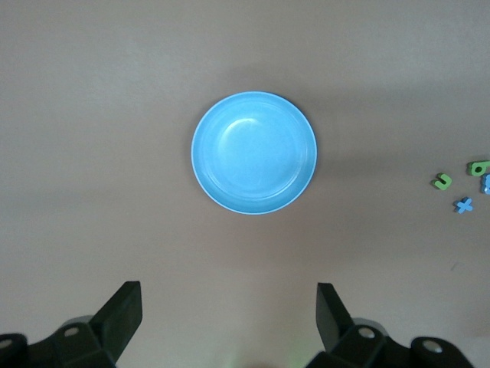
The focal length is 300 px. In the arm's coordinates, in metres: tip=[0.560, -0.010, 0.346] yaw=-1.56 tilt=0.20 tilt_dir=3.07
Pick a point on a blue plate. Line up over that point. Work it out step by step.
Blue plate: at (254, 151)
Where the gripper would land: (244, 165)
Error right in the image ≈ 0.016 m
Error up in the image ≈ 0.024 m
Image right, in the arm's axes = (cos(yaw), sin(yaw)) = (cos(-1.56), sin(-1.56)) = (0.011, -1.000)
Image up, in the arm's axes = (-sin(yaw), cos(yaw)) = (1.000, 0.011)
Move = error right * image right + error up * image up = 0.016 * (0.011, -1.000) + 0.024 * (1.000, 0.011) = (0.024, -0.016) m
Target = tip + move = (0.560, -0.010) + (0.024, -0.016) = (0.584, -0.026) m
Distance to move = sqrt(0.024^2 + (-0.016)^2) = 0.029 m
Lined up before moving (within 0.02 m)? 0.029 >= 0.02, so no
